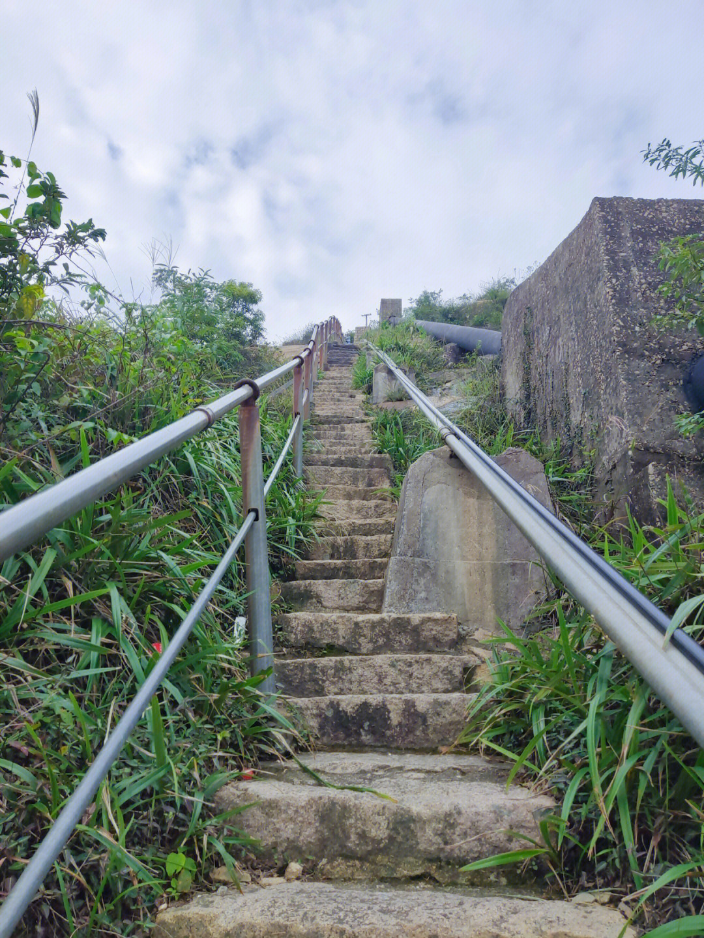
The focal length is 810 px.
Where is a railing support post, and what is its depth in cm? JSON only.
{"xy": [256, 548], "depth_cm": 276.2}
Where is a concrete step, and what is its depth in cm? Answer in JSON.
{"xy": [383, 826], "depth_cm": 240.5}
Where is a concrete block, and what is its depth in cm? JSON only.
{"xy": [464, 545], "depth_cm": 359.9}
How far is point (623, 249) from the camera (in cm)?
394.9
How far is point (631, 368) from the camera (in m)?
3.793
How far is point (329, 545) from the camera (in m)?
4.015
